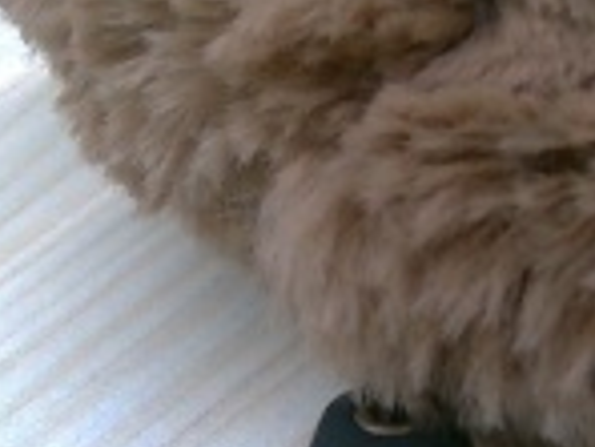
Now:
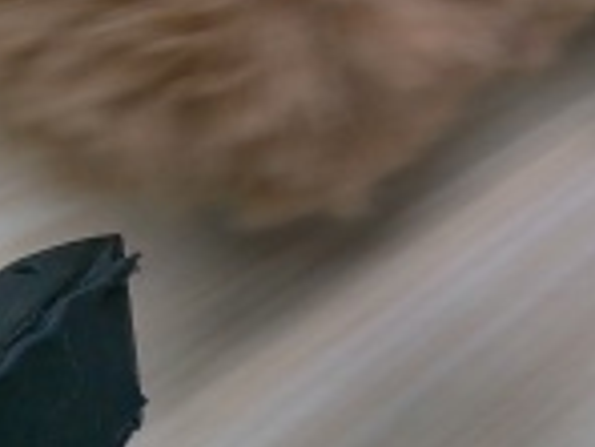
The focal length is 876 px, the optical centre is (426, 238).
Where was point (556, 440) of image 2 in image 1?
out of view
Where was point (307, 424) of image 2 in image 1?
out of view
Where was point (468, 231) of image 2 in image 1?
out of view
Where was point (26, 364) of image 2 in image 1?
on the gripper
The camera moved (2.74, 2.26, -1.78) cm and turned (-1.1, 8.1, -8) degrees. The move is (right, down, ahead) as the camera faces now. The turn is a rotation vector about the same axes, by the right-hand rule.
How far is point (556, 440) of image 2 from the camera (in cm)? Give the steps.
In image 1: out of view, so can't triangulate
Depth by eye ≈ 13.1 cm
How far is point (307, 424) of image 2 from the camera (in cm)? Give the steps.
In image 1: out of view, so can't triangulate
Depth by eye ≈ 13.0 cm
